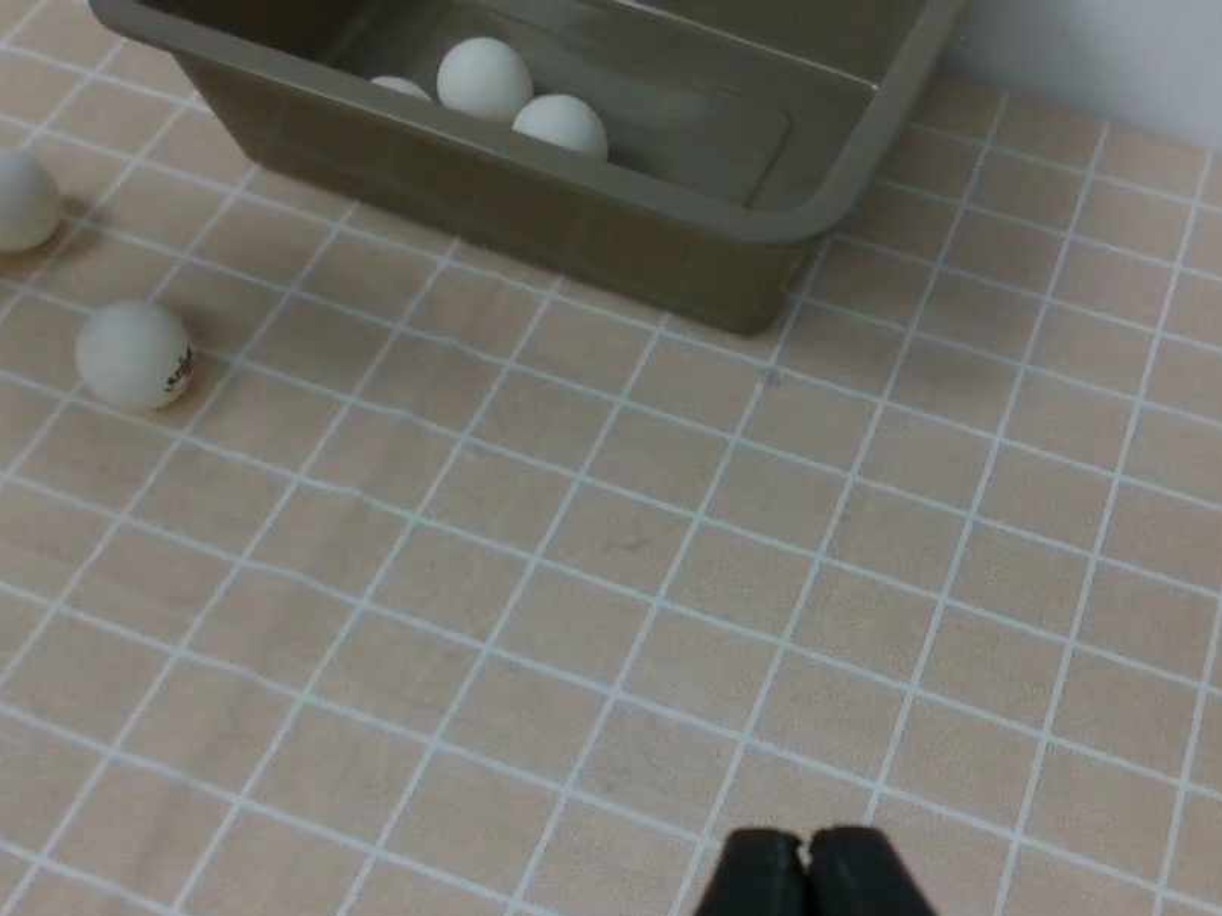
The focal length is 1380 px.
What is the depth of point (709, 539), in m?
0.511
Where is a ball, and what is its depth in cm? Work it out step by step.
Pixel: (133, 353)
Edge pixels: (135, 302), (135, 413)
Size in pixels = 413 - 302 = 111 px
True size ~ 4.0 cm
Depth = focal length * true size / size in pixels = 1380 * 4.0 / 111 = 49.7 cm
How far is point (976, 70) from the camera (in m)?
0.652
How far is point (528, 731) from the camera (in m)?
0.467
